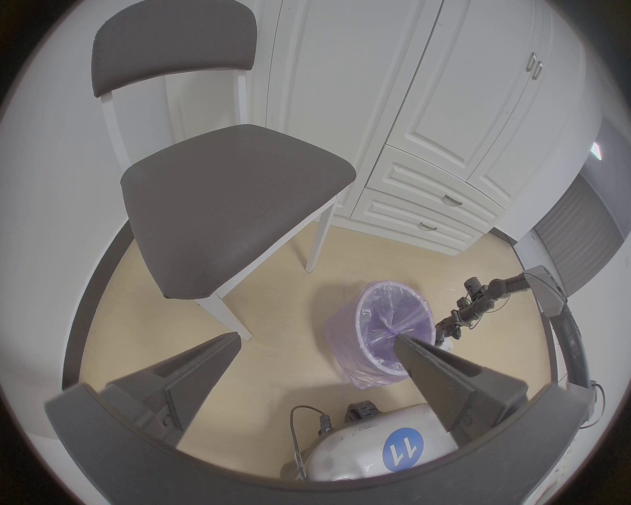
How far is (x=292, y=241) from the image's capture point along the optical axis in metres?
0.75

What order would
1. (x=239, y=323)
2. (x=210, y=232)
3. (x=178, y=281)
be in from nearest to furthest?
1. (x=178, y=281)
2. (x=210, y=232)
3. (x=239, y=323)

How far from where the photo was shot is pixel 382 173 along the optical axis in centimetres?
57.6

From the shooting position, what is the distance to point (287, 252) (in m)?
0.70

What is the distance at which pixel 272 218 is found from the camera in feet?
0.65

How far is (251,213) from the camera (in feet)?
0.64

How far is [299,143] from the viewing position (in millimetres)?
350

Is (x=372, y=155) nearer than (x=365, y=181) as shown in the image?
Yes

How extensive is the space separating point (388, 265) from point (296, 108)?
2.415ft

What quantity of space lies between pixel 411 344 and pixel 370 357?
0.29 meters

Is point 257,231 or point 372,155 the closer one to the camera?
point 257,231

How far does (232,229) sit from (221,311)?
13.8 centimetres

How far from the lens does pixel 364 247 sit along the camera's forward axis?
809 mm

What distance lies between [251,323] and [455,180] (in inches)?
36.68

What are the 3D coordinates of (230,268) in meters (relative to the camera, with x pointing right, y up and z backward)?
(-0.084, -0.015, -0.159)

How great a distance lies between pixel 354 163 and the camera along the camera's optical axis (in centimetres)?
56.7

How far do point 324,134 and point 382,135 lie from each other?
0.628 feet

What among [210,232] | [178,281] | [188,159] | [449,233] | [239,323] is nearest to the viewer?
[178,281]

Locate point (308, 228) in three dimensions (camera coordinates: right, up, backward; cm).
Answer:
(-3.1, 11.8, -81.4)

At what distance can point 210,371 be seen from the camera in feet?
0.20

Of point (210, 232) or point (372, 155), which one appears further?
point (372, 155)

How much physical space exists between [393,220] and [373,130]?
0.43m

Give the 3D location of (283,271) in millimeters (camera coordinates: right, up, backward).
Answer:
(-121, -72, -650)
